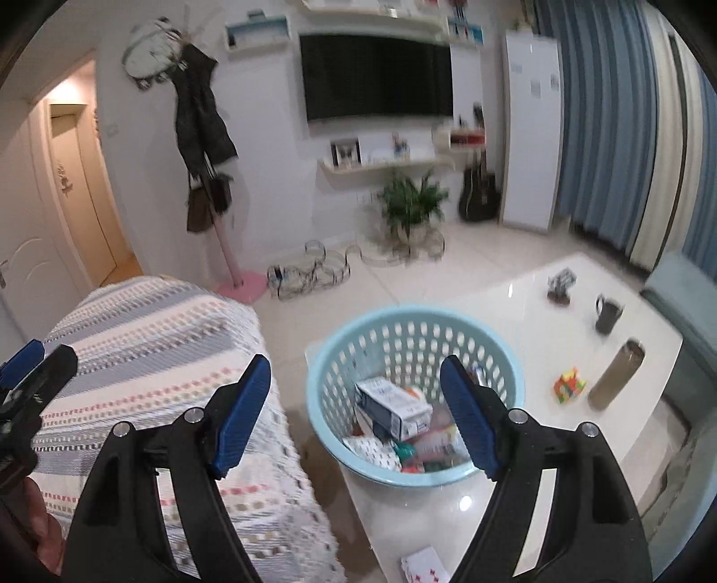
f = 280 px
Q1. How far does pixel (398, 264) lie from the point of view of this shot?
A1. The camera is 1.76 m from pixel (398, 264).

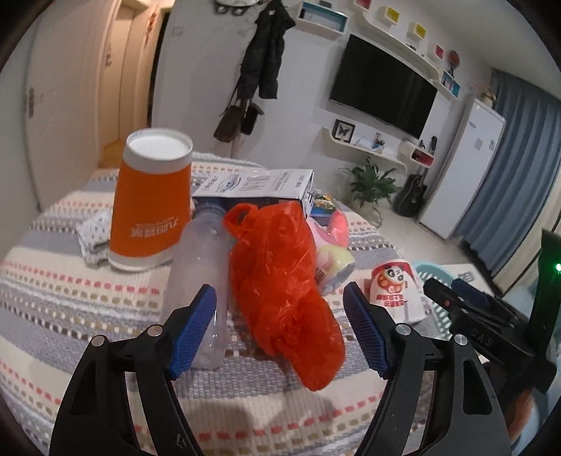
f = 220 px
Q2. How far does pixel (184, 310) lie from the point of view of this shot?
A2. The camera is 0.08 m from pixel (184, 310).

